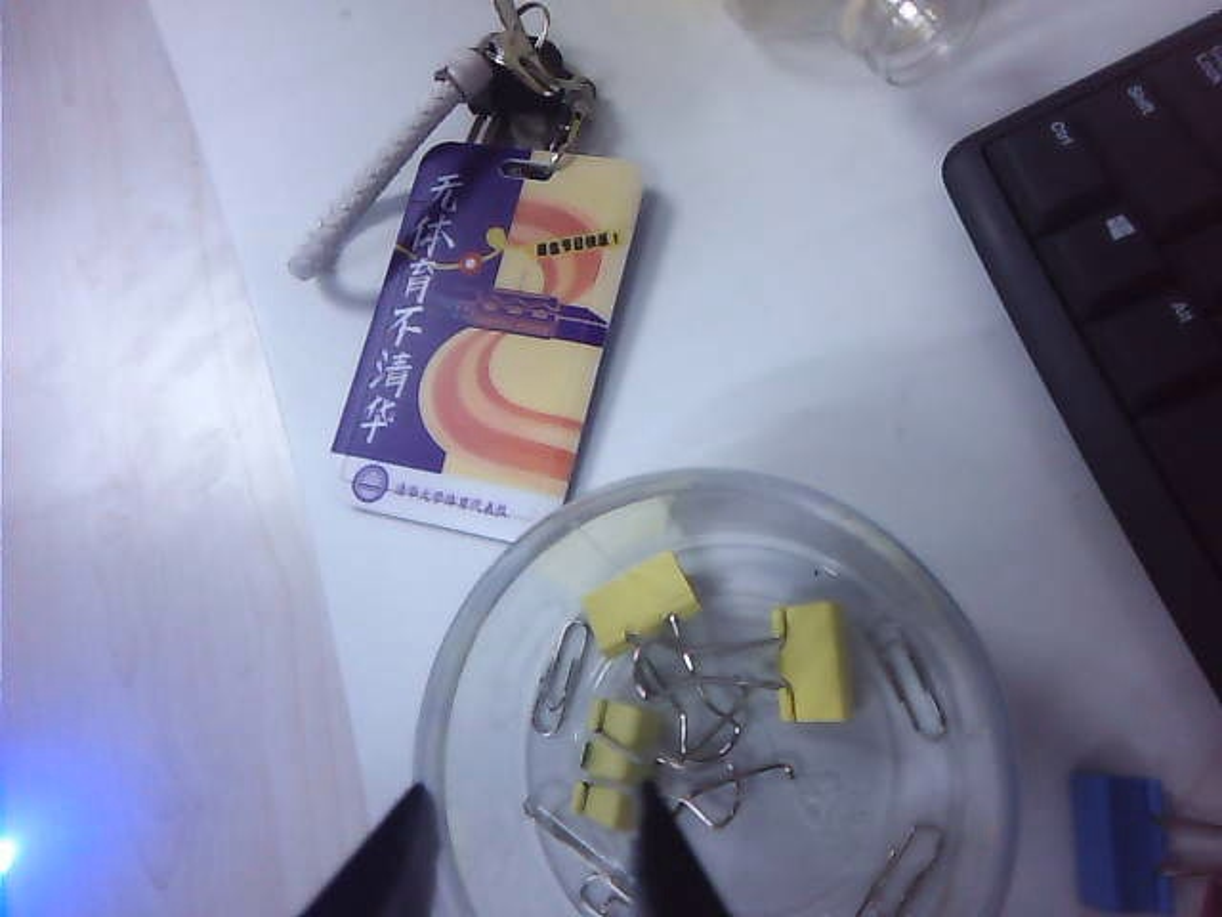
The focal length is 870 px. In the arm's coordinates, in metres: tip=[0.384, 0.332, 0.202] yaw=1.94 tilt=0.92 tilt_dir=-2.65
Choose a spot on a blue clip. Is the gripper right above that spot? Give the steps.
Blue clip: at (1117, 810)
Spot straight below the gripper: (660, 788)
Gap right in the image ≈ 0.094 m
Gap up in the image ≈ -0.001 m
Image right, in the arm's axes = (cos(yaw), sin(yaw)) = (cos(1.94), sin(1.94)) = (-0.361, 0.933)
Image up, in the arm's axes = (-sin(yaw), cos(yaw)) = (-0.933, -0.361)
Move = gap right × image right + gap up × image up = 0.094 × (-0.361, 0.933) + (-0.001) × (-0.933, -0.361) = (-0.033, 0.088) m
New position = tip + move = (0.384, 0.332) + (-0.033, 0.088) = (0.351, 0.420) m
Distance to move = √((-0.033)² + 0.088²) = 0.094 m
Lined up (within 0.02 m)? 0.094 ≥ 0.02, so no
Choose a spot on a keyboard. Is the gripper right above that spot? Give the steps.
Keyboard: at (1089, 195)
Spot straight below the gripper: (660, 788)
Gap right in the image ≈ 0.102 m
Gap up in the image ≈ 0.131 m
Image right, in the arm's axes = (cos(yaw), sin(yaw)) = (cos(1.94), sin(1.94)) = (-0.361, 0.933)
Image up, in the arm's axes = (-sin(yaw), cos(yaw)) = (-0.933, -0.361)
Move = gap right × image right + gap up × image up = 0.102 × (-0.361, 0.933) + 0.131 × (-0.933, -0.361) = (-0.159, 0.048) m
New position = tip + move = (0.384, 0.332) + (-0.159, 0.048) = (0.225, 0.380) m
Distance to move = √((-0.159)² + 0.048²) = 0.166 m
Lined up (within 0.02 m)? 0.166 ≥ 0.02, so no
